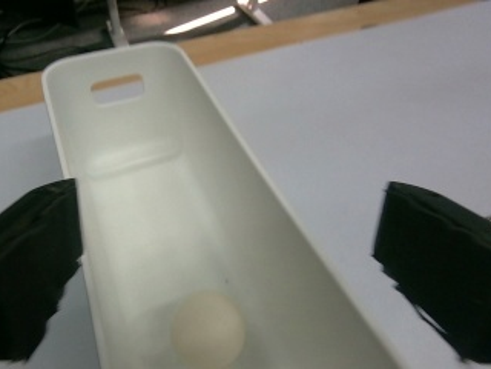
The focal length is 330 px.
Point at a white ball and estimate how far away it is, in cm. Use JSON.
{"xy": [207, 328], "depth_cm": 20.6}
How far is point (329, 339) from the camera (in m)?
0.152
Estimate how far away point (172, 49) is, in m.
0.243
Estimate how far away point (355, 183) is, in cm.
28.6
